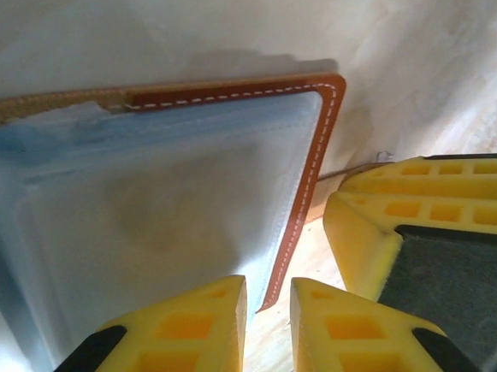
Q1. To center the gripper's aim on the grey-blue pockets near (161, 209), which vertical direction in the camera picture?
A1. up

Q2. In order to align with the grey-blue pockets near (161, 209), should the arm translate left or right?
A2. left

